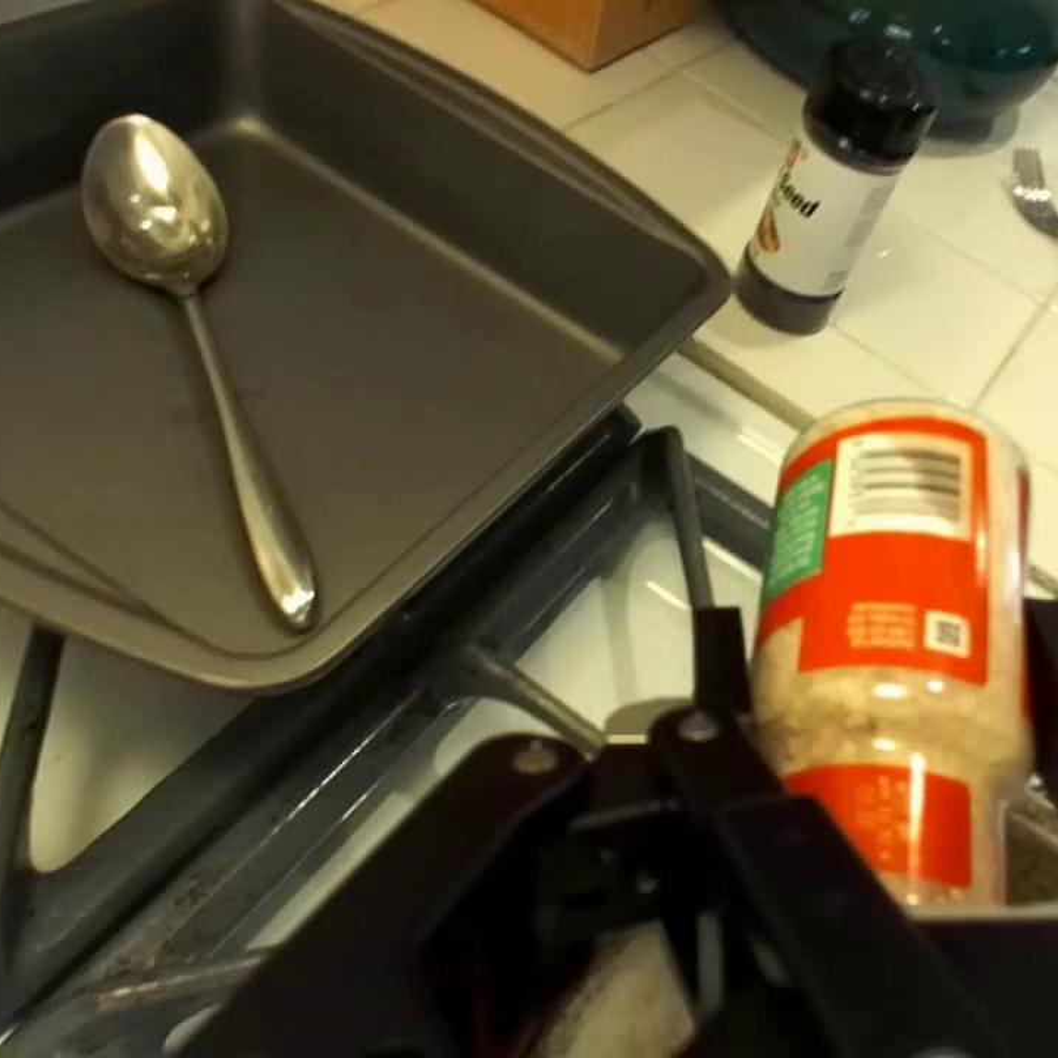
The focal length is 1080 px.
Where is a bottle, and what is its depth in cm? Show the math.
Pixel: (869, 108)
Edge pixels: (782, 166), (882, 210)
Size in the image = √((882 - 782)² + (210 - 166)²) = 109 px
Real size ≈ 4.1 cm
Depth = focal length × real size / size in the image = 1080 × 4.1 / 109 = 40.6 cm
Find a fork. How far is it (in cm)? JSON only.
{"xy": [1032, 196], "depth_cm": 57.9}
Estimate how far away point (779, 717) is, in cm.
14.2
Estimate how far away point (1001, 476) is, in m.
0.162
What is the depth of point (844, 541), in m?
0.153
